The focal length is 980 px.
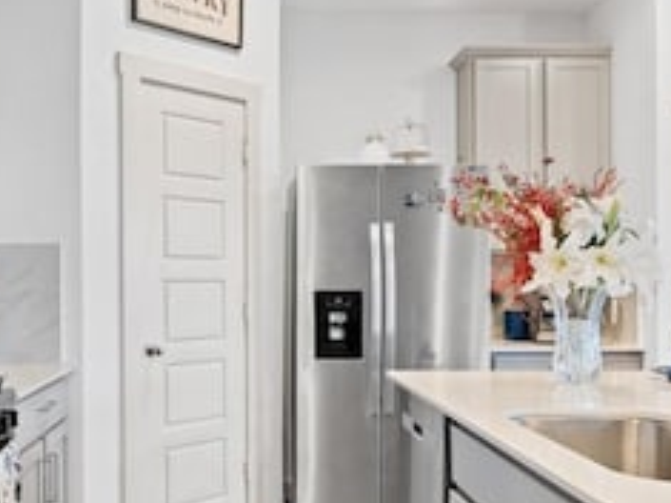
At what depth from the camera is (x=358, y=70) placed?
5.74 meters

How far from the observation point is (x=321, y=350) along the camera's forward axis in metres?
4.73

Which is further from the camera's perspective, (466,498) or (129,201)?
(129,201)

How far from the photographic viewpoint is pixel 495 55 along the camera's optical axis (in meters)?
5.48

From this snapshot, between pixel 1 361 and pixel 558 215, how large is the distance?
2.15 m

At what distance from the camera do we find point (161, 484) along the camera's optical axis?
4092 millimetres

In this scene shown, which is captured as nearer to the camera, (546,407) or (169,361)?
(546,407)

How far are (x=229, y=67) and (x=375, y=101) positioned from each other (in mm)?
1358

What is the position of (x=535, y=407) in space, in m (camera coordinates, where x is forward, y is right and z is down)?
(2.61, 0.51, 0.41)

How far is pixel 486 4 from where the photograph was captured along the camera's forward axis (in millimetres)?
5675

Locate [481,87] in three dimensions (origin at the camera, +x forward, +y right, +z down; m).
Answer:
(5.47, 0.78, -0.89)

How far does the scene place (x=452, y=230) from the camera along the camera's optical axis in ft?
15.6

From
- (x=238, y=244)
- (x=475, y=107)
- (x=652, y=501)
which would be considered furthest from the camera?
(x=475, y=107)

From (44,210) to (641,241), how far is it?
2.22 metres

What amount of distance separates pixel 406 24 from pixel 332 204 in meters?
1.57

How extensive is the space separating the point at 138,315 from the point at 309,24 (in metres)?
2.43

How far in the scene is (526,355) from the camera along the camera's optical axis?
198 inches

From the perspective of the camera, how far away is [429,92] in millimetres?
5752

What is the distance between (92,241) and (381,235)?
1490 millimetres

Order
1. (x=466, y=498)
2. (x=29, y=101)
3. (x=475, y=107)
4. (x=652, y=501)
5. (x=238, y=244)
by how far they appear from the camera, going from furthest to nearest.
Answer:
(x=475, y=107)
(x=238, y=244)
(x=29, y=101)
(x=466, y=498)
(x=652, y=501)

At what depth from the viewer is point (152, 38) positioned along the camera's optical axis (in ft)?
13.6

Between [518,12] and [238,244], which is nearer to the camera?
[238,244]

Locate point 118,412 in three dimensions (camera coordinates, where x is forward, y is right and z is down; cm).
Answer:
(390, -88, 65)
